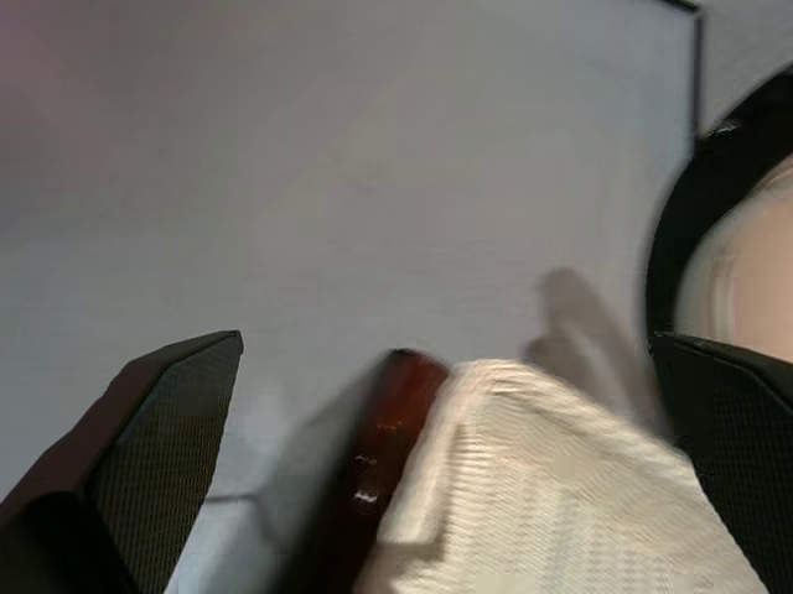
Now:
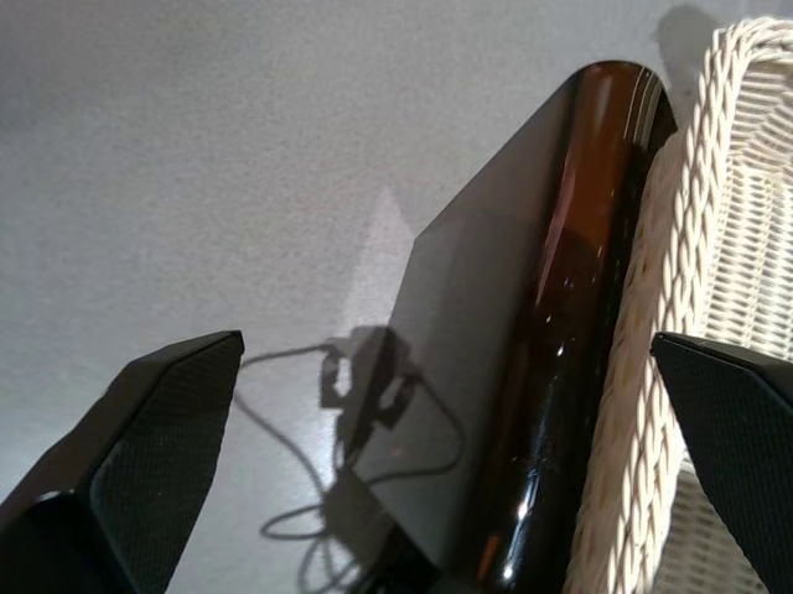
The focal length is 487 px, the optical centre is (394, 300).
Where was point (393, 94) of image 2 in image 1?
[293, 293]
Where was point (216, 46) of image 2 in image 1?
[143, 220]
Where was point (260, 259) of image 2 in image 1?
hidden
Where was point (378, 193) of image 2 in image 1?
[256, 382]
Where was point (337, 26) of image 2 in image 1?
[259, 226]
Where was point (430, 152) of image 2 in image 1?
[315, 352]
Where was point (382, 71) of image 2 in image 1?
[288, 271]
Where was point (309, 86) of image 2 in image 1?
[218, 270]
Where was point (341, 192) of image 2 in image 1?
hidden
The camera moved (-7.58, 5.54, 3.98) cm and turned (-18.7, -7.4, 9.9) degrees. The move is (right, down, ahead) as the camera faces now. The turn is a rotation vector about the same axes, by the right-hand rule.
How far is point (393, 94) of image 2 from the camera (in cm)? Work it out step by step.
In image 1: (293, 293)
Lens distortion: small
Corrected for the turn = (293, 293) rotated by (18.7, 7.4, -9.9) degrees = (340, 143)
Parallax in x = 340 − 393 = -53 px
Pixels from centre = 340 − 394 = -54 px
Depth = (focal length × move right − pixels from centre × move ahead) ÷ parallax = (487 × (-7.58) − (-54) × 3.98) ÷ (-53) = (-3691.46 − (-214.92)) ÷ (-53) = -3476.54 ÷ (-53) = 65.6 cm
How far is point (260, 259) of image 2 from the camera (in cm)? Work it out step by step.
In image 1: hidden, so can't triangulate
Depth by eye ≈ 60.5 cm
